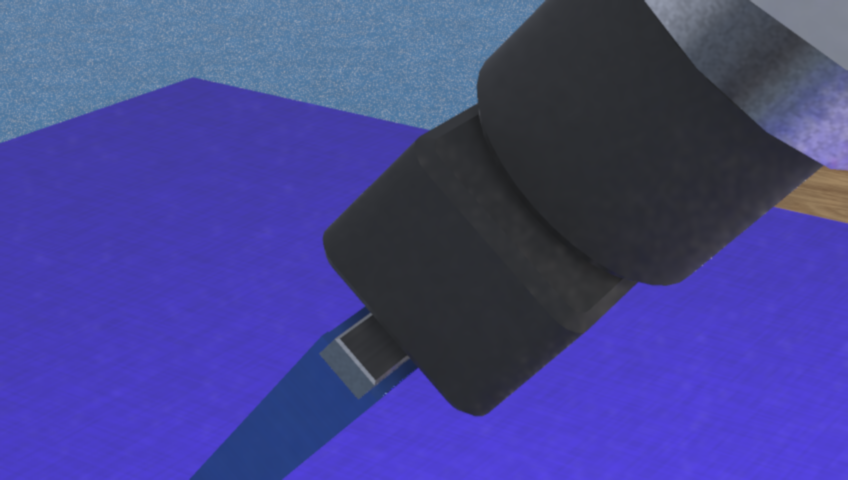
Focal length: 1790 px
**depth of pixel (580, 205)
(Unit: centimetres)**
Around 32.9 centimeters

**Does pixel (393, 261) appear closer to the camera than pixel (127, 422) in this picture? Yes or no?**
Yes

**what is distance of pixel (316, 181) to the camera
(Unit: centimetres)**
Around 142.7 centimeters

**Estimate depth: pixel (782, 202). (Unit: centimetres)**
Around 210.9 centimeters

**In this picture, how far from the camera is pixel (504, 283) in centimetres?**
Around 32.7 centimeters

